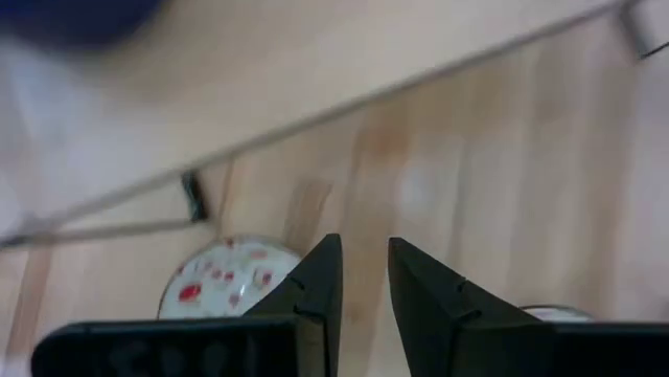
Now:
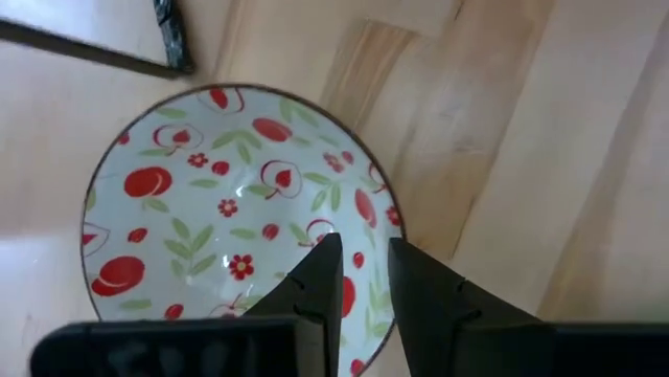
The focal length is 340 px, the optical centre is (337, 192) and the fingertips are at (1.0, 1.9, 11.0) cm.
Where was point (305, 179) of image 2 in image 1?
[278, 277]
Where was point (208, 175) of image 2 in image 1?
[222, 281]
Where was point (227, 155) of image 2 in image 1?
[233, 268]
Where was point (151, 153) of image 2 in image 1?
[194, 276]
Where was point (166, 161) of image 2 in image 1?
[200, 278]
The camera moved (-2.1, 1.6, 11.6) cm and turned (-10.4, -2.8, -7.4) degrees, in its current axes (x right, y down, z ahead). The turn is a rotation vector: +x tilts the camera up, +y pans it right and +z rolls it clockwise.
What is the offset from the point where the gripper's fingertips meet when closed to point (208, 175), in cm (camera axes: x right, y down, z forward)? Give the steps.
Same point in image 1: (222, 281)
Lens distortion: small
With the camera's turn undone = (222, 281) rotated by (10.4, 2.8, 7.4) degrees = (237, 203)
Shift in x = 237 − 208 = 29 px
Pixels from centre = 237 − 337 = -100 px
Depth = (focal length × move right − pixels from centre × move ahead) ÷ shift = (340 × (-2.1) − (-100) × 11.6) ÷ 29 = (-714 − (-1160)) ÷ 29 = 446 ÷ 29 = 15.4 cm
Right of the camera = (x − centre x) × depth ÷ focal length = (208 − 337) × 15.4 ÷ 340 = -5.8 cm
Down from the camera = (y − centre y) × depth ÷ focal length = (175 − 192) × 15.4 ÷ 340 = -0.8 cm
From the fingertips = (right, down, depth) − fingertips = (-5.8, -0.8, 15.4) − (1.0, 1.9, 11.0) = (-6.8, -2.7, 4.4) cm
Between the fingers? no
